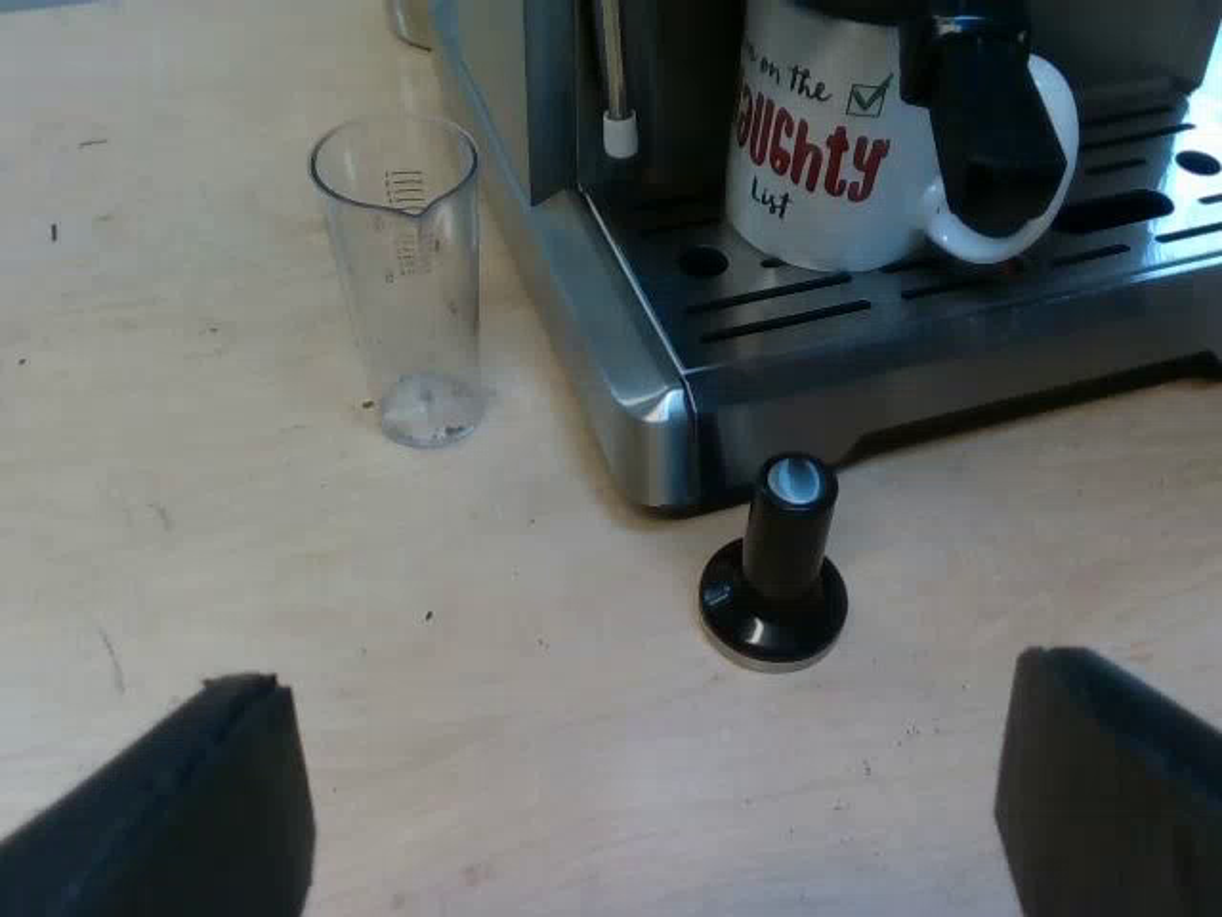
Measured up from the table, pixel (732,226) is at 5.8 centimeters.
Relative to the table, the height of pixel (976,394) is 3.1 centimeters.
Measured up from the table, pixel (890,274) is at 5.5 centimeters.
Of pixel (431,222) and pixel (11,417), pixel (431,222) is higher.
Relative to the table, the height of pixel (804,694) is 0.0 centimeters.
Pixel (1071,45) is 8.3 centimeters above the table.
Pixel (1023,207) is 18.3 centimeters above the table.
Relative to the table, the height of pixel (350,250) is 9.1 centimeters.
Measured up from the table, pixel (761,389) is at 5.3 centimeters.
